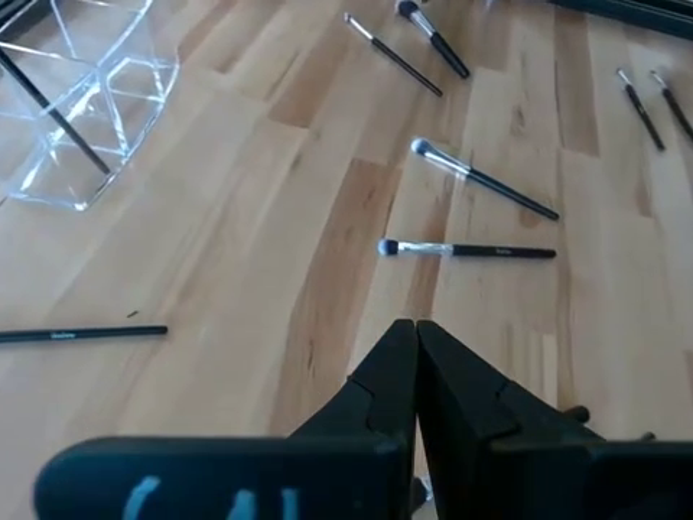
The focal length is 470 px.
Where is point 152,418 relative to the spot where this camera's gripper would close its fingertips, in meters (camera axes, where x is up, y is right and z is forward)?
(-0.064, -0.121, 0.147)

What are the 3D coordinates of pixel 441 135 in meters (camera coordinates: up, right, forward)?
(0.113, 0.086, 0.420)

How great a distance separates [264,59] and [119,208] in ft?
0.70

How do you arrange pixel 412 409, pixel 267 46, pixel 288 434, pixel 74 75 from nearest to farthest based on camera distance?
pixel 412 409 < pixel 288 434 < pixel 74 75 < pixel 267 46

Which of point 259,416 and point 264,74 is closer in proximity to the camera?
point 259,416

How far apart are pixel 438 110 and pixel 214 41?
0.23 m

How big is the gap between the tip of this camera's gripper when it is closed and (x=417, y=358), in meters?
0.03

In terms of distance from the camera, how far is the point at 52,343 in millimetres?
275

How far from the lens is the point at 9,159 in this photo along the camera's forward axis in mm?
350

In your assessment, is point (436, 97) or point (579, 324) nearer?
point (579, 324)

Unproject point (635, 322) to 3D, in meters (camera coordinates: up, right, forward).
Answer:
(-0.045, 0.208, 0.320)

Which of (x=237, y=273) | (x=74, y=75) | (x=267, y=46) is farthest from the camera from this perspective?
(x=267, y=46)

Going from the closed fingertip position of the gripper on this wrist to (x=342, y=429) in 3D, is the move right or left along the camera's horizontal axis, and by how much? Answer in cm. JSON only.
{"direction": "left", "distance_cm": 1.8}

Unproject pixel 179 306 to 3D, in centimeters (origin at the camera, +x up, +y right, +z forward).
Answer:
(-2.9, -10.2, 29.6)

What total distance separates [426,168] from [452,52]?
0.593 ft

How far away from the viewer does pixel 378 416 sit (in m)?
0.06

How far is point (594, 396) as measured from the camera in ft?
0.93

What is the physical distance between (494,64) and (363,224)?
28.5cm

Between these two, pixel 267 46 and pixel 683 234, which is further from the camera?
pixel 267 46

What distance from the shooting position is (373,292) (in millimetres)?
315

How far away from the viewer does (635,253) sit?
1.177 feet

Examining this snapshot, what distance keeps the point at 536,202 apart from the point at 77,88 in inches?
15.29

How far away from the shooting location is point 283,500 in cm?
3.6

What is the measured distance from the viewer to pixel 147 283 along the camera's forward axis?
303mm

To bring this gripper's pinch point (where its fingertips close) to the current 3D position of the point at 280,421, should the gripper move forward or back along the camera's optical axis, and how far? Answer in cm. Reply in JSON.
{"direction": "forward", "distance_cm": 15.2}

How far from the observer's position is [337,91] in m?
0.44

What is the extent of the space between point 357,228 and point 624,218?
23.1 cm
